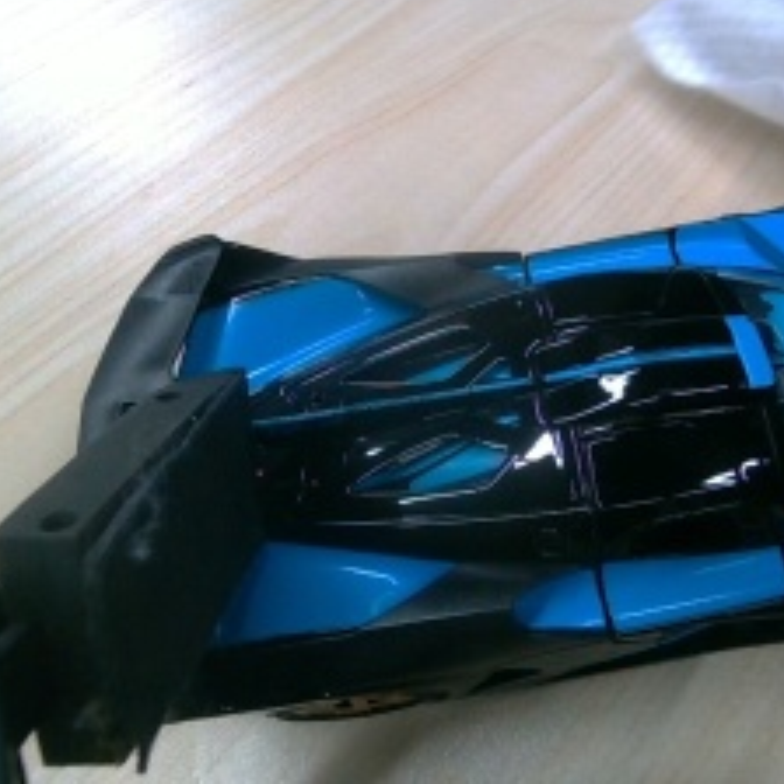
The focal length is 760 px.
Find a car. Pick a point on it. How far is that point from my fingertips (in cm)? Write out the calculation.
Where the fingertips would meet: at (544, 414), depth ~ 11.4 cm
Car: at (554, 425), depth ~ 9.9 cm
Ahead = object depth - fingertip depth = 9.9 - 11.4 = -1.5 cm
Right of the fingertips ~ 0.0 cm
Down from the fingertips ~ 0.0 cm
Distance = sqrt(ahead**2 + right**2 + down**2) = sqrt((-1.5)**2 + 0.0**2 + 0.0**2) = 1.5 cm
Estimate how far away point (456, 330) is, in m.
0.109
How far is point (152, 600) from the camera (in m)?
0.065
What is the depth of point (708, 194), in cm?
16.4
